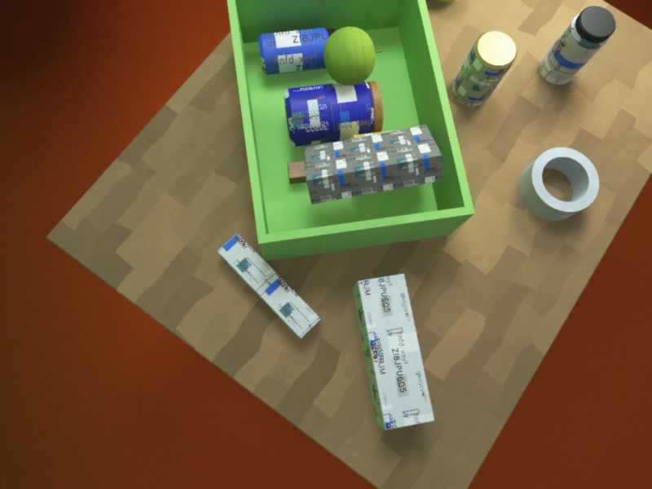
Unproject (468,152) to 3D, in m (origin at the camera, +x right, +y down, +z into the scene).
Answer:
(0.241, -0.155, 0.838)

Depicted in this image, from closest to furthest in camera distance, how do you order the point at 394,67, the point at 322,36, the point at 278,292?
1. the point at 278,292
2. the point at 322,36
3. the point at 394,67

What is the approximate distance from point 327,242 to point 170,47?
118.5 centimetres

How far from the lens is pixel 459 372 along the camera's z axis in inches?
29.65

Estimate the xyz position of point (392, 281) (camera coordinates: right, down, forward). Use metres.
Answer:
(0.094, 0.053, 0.703)

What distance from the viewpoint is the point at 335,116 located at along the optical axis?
0.748 m

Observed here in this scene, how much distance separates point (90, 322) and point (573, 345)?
137.5cm

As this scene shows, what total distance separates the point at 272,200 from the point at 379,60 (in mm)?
315

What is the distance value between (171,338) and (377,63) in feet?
3.064

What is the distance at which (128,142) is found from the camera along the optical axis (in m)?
1.508

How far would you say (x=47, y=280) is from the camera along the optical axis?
4.595 feet

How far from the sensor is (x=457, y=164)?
70.2 cm

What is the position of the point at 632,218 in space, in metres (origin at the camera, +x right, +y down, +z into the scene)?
(0.948, -0.079, 1.530)

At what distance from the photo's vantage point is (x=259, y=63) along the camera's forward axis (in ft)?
2.802

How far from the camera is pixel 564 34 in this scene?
79.3 centimetres

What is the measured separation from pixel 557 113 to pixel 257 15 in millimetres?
537

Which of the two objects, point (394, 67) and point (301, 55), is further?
point (394, 67)

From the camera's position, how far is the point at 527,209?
81.9 cm

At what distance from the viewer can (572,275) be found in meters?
0.797

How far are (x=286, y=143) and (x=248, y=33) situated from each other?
202mm

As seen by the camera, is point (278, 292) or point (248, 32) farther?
point (248, 32)

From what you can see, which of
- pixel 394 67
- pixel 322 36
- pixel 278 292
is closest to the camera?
pixel 278 292

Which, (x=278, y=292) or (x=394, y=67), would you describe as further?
(x=394, y=67)
